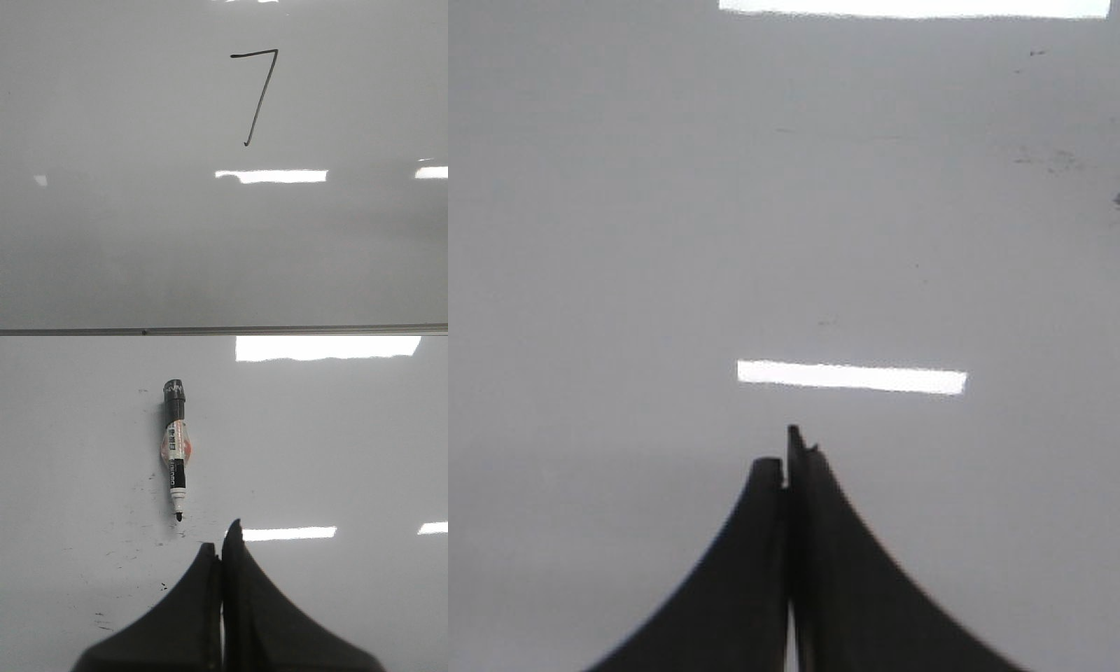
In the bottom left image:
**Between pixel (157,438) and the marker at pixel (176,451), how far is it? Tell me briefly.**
Just about 3.9 cm.

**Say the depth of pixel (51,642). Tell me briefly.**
Maybe 30.7 cm.

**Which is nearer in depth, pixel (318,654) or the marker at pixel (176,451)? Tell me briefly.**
That would be pixel (318,654).

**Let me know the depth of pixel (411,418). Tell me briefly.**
The depth is 37.2 cm.

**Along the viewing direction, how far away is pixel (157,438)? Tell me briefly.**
Depth: 35.1 cm.

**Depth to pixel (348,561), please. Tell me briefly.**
I'd say 33.8 cm.

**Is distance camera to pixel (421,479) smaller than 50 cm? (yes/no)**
yes

